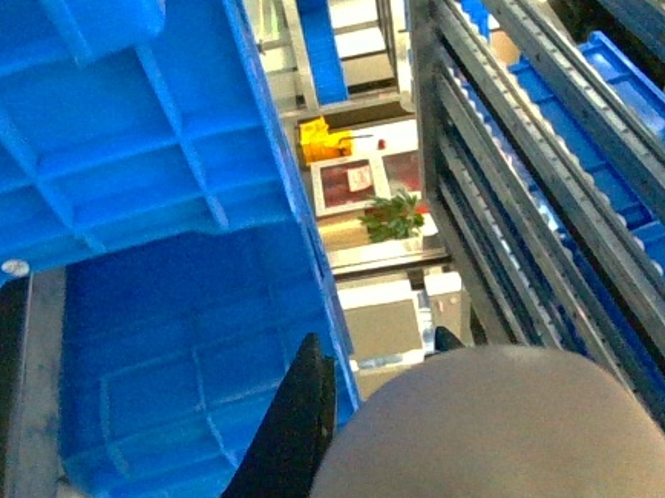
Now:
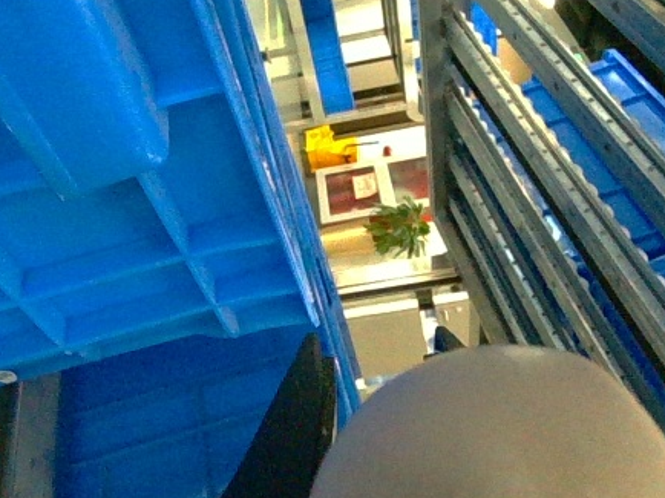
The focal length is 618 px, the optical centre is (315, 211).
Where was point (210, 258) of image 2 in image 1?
[202, 144]
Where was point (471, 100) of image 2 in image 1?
[460, 81]
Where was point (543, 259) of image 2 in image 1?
[528, 231]
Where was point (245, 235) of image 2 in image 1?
[233, 119]
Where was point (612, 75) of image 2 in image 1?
[597, 57]
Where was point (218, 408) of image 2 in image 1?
[212, 331]
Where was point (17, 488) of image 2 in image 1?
[29, 386]
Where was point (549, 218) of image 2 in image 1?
[535, 192]
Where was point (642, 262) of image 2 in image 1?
[621, 227]
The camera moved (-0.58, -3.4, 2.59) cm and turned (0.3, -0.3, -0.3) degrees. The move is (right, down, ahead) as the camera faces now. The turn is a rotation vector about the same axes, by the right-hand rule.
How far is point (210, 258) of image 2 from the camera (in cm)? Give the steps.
Match in image 1: (202, 144)
Lens distortion: small
Without the rotation = (202, 144) rotated by (-0.3, 0.3, 0.3) degrees = (206, 147)
Shift in y = 147 - 258 = -111 px
Pixels from centre = 147 - 211 = -64 px
Depth = (focal length × move down - pixels from centre × move ahead) / shift = (618 × (-3.4) - (-64) × 2.59) / (-111) = (-2101.2 - (-165.76)) / (-111) = -1935.44 / (-111) = 17.4 cm
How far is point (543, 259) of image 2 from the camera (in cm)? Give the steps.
Match in image 1: (528, 231)
Lens distortion: small
Without the rotation = (528, 231) rotated by (-0.3, 0.3, 0.3) degrees = (532, 235)
Shift in y = 235 - 259 = -24 px
Pixels from centre = 235 - 211 = 24 px
Depth = (focal length × move down - pixels from centre × move ahead) / shift = (618 × (-3.4) - 24 × 2.59) / (-24) = (-2101.2 - 62.16) / (-24) = -2163.36 / (-24) = 90.1 cm
